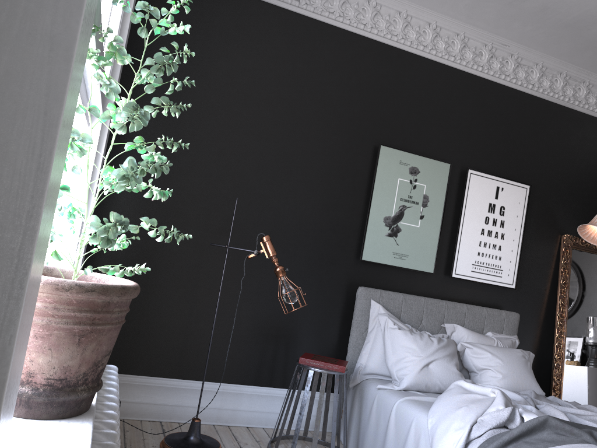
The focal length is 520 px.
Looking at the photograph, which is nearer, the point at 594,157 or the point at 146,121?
the point at 146,121

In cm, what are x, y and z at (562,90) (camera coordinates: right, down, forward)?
(275, -150, 538)

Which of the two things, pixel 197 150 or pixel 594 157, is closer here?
pixel 197 150

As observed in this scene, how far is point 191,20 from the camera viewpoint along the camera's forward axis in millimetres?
4154

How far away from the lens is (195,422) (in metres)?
3.58

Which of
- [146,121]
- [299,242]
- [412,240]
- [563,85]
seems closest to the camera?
[146,121]

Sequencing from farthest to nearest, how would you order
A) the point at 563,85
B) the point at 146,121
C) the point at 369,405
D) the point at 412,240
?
the point at 563,85 > the point at 412,240 > the point at 369,405 > the point at 146,121

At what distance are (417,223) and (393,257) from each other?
40cm

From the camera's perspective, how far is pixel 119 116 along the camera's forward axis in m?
1.26

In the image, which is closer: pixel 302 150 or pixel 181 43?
pixel 181 43

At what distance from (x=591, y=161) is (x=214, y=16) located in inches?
166

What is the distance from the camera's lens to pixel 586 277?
5.48 meters

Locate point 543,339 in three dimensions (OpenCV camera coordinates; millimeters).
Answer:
(2545, 1094, 5366)

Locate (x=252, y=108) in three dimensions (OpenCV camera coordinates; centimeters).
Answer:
(-39, -105, 432)

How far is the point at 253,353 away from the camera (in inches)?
170

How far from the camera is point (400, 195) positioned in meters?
4.74

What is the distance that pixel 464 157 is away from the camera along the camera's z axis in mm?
5035

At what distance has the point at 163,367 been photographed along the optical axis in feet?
13.4

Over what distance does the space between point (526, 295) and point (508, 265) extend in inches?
16.3

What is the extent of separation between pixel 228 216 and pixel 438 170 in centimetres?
205

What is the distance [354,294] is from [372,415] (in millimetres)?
1103

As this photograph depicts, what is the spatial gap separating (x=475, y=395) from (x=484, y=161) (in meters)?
2.57

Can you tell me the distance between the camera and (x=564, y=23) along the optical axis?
460cm
